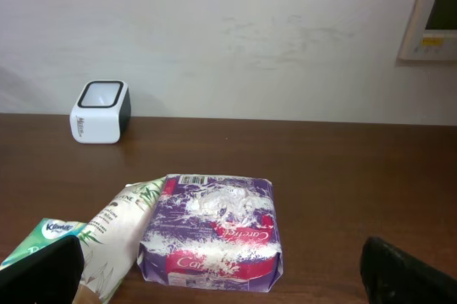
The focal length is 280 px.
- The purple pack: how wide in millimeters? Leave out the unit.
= 121
